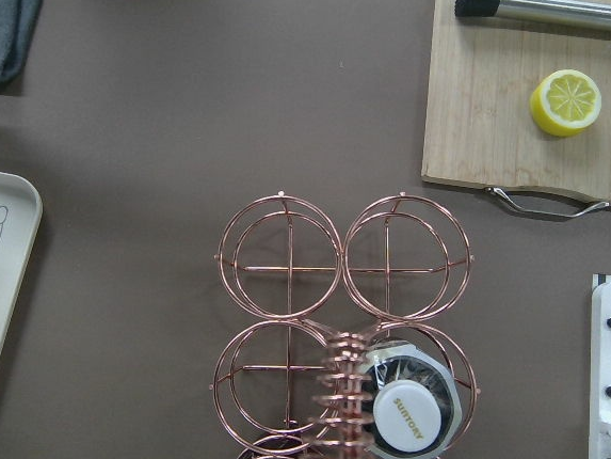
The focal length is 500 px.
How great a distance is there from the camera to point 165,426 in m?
0.43

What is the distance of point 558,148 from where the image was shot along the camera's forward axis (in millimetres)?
490

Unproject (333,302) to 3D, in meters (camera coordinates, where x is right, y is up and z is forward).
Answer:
(0.026, -0.068, 0.459)

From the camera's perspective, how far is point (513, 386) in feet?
1.48

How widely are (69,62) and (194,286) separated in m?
0.26

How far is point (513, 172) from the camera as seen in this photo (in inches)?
18.98

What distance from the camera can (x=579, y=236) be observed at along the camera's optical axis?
483mm

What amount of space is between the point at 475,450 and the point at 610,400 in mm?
128

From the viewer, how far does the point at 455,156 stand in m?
0.48

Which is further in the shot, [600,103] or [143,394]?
[600,103]

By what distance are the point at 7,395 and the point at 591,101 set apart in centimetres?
60.2

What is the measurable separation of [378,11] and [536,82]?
0.18 metres

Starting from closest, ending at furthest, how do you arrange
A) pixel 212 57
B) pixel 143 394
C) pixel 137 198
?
pixel 143 394 < pixel 137 198 < pixel 212 57

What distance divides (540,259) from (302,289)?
0.23 meters

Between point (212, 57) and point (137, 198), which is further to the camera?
point (212, 57)

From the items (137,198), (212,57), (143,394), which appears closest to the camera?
(143,394)

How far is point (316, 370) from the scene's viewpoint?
0.45 m

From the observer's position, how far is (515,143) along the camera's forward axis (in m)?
0.49

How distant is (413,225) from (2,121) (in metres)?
0.41

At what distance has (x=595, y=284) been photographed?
1.556 ft

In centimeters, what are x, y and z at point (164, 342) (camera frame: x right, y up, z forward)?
(-12.7, -10.2, 44.6)

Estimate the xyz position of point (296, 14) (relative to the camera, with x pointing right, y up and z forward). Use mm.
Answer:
(-9, 223, 516)
